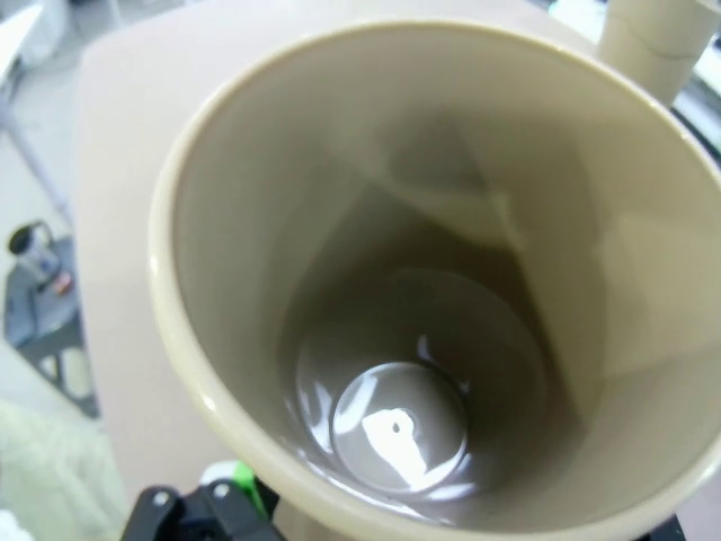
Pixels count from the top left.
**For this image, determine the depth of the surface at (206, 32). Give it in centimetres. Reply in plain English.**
The camera sees the surface at (206, 32) at a depth of 37.8 cm.

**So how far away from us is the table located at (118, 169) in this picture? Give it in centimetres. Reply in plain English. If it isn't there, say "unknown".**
The table located at (118, 169) sits 26.3 cm from the camera.

